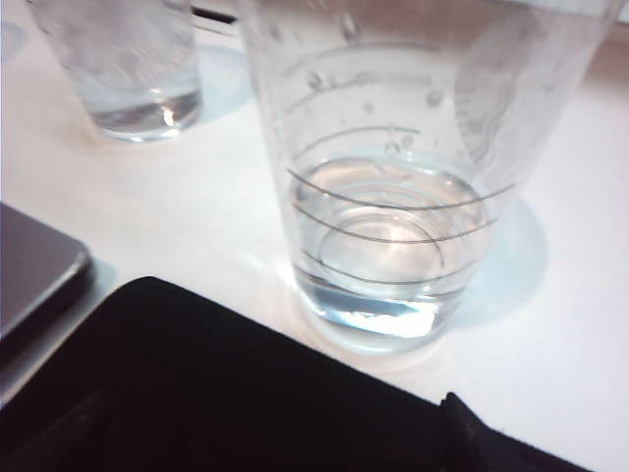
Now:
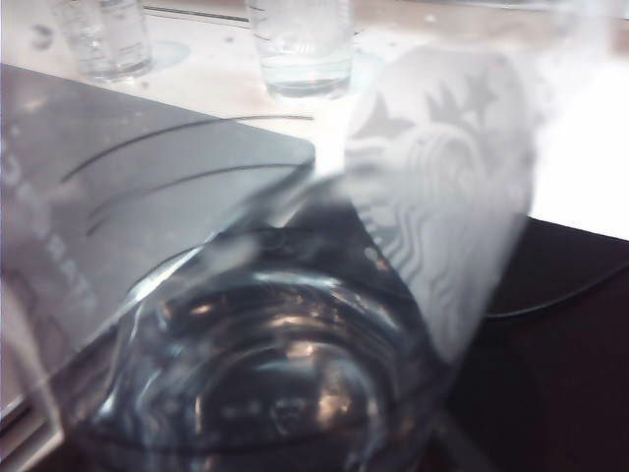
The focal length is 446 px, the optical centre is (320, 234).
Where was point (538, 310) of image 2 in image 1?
out of view
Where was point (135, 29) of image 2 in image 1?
out of view
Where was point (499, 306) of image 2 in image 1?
out of view
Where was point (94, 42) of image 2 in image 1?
out of view
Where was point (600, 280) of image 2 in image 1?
out of view
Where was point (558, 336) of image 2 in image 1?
out of view
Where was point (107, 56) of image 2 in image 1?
out of view
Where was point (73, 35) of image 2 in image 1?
out of view
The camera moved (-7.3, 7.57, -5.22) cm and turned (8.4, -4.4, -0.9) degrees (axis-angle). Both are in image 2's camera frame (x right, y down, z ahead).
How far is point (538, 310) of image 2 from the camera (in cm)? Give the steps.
Match in image 1: out of view, so can't triangulate
Depth: about 16.0 cm
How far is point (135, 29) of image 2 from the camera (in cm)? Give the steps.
Match in image 1: out of view, so can't triangulate
Depth: about 36.3 cm
